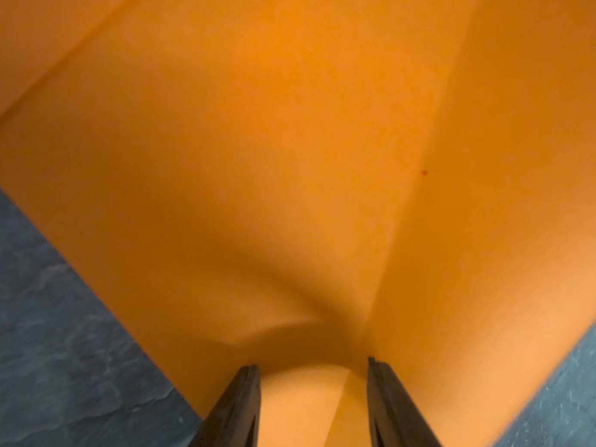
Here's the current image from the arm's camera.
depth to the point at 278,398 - 10.3 cm.
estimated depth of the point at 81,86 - 6.5 cm.
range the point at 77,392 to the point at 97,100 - 6.8 cm.
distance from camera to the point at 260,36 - 7.0 cm.
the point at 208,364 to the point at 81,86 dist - 7.6 cm.
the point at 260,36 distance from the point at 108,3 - 3.2 cm.
